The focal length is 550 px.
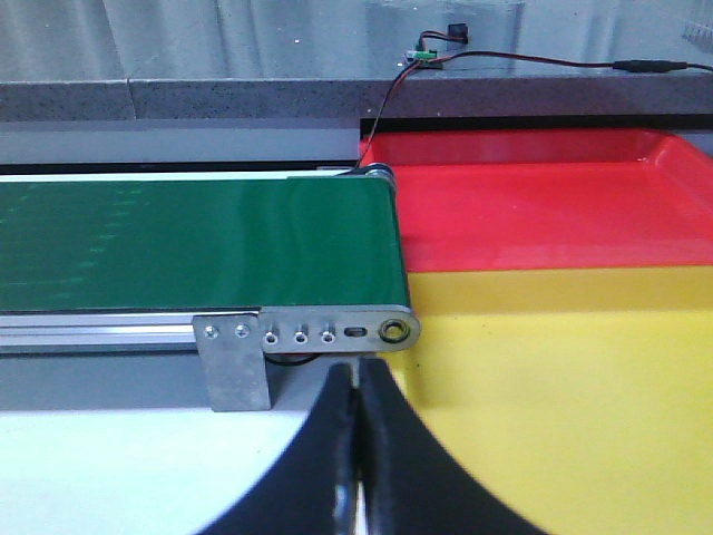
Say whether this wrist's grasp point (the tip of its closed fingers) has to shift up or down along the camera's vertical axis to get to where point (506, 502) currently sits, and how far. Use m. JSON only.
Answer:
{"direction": "down", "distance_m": 0.085}

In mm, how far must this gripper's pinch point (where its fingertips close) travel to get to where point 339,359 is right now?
231

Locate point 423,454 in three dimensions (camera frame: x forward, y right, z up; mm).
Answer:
(78, 10, -28)

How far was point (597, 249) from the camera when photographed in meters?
0.441

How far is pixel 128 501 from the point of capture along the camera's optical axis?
267mm

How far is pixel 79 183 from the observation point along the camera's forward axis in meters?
0.400

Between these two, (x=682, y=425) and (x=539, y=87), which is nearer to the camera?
(x=682, y=425)

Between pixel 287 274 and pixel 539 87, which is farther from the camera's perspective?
pixel 539 87

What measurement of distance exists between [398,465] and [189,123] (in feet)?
1.774

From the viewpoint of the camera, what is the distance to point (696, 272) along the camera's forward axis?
1.210ft

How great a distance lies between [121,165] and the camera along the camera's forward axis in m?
0.591

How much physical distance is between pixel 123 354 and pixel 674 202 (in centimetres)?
47.9

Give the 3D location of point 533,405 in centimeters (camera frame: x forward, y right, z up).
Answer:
(30.9, 10.1, -8.4)

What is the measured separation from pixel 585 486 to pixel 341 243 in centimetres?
17.9

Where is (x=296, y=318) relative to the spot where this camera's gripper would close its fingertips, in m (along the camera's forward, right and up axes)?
(0.160, -0.031, 0.000)

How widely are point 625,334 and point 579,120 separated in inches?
11.57

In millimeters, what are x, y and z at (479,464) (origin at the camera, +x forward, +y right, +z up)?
(279, 64, -106)

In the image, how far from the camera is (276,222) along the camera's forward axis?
0.351m

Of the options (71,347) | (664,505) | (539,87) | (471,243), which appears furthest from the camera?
(539,87)

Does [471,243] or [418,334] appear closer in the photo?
[418,334]

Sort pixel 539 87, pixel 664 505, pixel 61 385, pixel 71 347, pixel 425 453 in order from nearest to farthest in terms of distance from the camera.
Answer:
pixel 425 453
pixel 664 505
pixel 71 347
pixel 61 385
pixel 539 87

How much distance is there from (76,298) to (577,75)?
47.0 centimetres

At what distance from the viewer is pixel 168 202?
376mm

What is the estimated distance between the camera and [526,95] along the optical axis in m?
0.533

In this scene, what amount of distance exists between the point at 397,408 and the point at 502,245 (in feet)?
1.238

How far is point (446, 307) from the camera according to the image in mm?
374

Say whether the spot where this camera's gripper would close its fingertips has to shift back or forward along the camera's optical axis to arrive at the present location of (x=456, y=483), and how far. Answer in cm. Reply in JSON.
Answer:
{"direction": "back", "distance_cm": 4.6}
